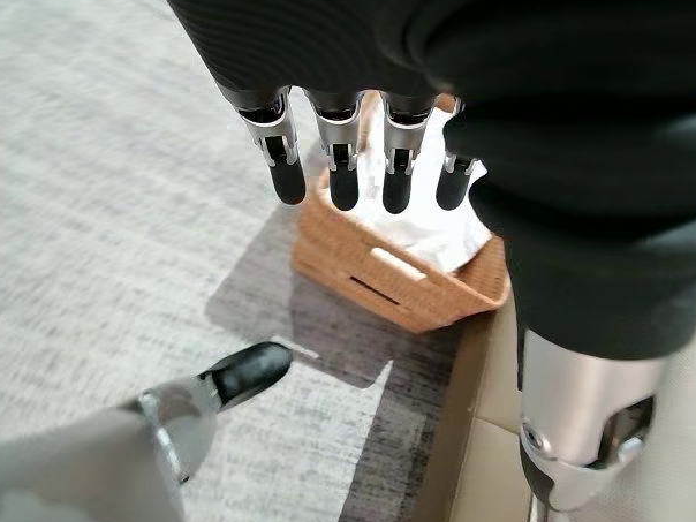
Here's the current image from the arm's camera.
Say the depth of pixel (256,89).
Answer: 3.9 inches
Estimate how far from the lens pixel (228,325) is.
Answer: 21.7 inches
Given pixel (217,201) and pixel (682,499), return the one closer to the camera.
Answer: pixel (682,499)
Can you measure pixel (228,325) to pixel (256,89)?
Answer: 19.7 inches
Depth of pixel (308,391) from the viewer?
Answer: 21.6 inches
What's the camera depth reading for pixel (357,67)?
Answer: 3.1 inches
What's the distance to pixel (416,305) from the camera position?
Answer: 19.7 inches
